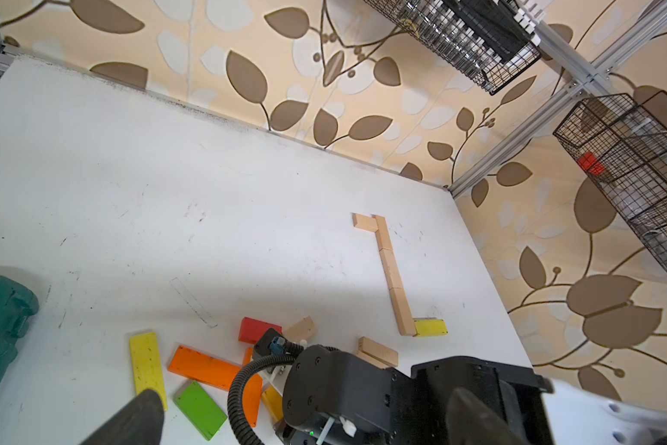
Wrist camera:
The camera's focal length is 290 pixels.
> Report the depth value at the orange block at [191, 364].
361 mm
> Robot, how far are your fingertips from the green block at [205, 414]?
308 mm
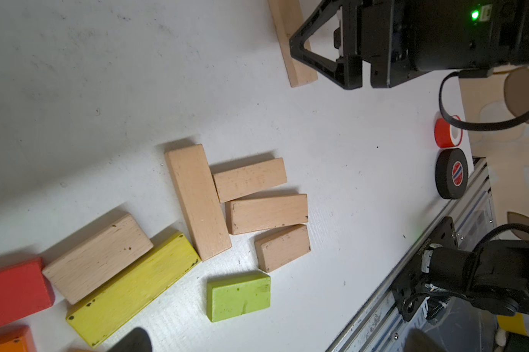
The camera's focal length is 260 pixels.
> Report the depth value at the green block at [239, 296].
234 mm
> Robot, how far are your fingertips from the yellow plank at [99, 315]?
151 mm
